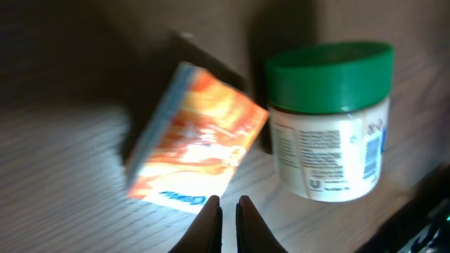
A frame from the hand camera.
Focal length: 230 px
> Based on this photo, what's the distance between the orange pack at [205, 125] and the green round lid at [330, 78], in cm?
6.2 centimeters.
